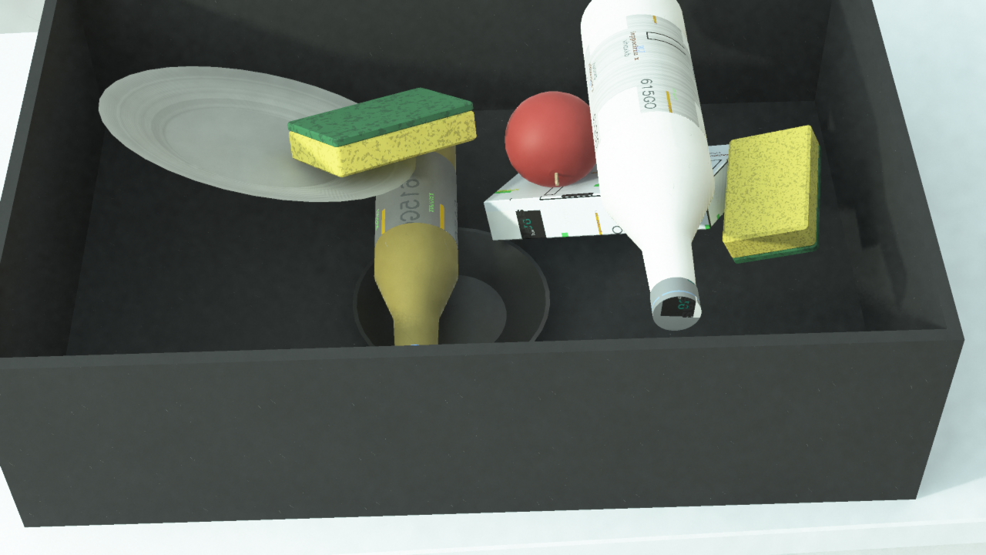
the depth at the sponge seen at [773, 195]? Round it. Answer in a sentence. The depth of the sponge seen at [773, 195] is 118 centimetres.
How far does the bottle seen at [418, 247] lie from the point of view of this shot? Round it. Answer in a sentence. Seen from the camera, the bottle seen at [418, 247] lies at a depth of 120 centimetres.
Estimate how far the spot at pixel [539, 477] lies from the bottle seen at [418, 247] in the physical scene. Round it. Answer in a sentence. The direct distance between the bottle seen at [418, 247] and the spot at pixel [539, 477] works out to 19 centimetres.
Does the plate seen at [234, 132] sit beyond the 80 centimetres mark from the camera? Yes
Give the depth of the spot at pixel [536, 291] relative to the camera. Round it. Answer in a sentence. The distance from the camera to the spot at pixel [536, 291] is 125 centimetres.
Given the spot at pixel [137, 365] and the spot at pixel [720, 179], return the one farther from the camera. Answer in a sentence. Of the spot at pixel [137, 365] and the spot at pixel [720, 179], the camera is farther from the spot at pixel [720, 179].
